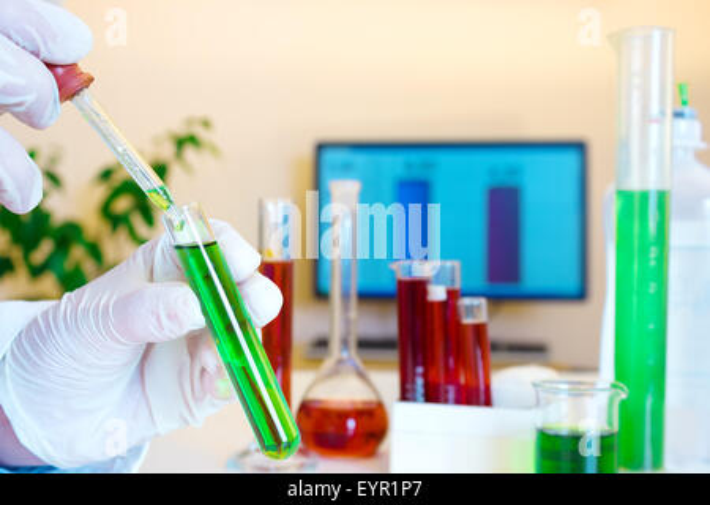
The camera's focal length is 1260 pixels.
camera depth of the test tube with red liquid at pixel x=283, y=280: 83.6 centimeters
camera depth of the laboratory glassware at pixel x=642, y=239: 80.9 centimeters
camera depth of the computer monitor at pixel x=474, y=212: 253.1 centimeters
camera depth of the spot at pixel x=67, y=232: 197.5 centimeters
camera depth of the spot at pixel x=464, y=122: 260.7 centimeters
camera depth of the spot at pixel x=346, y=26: 78.4 centimeters
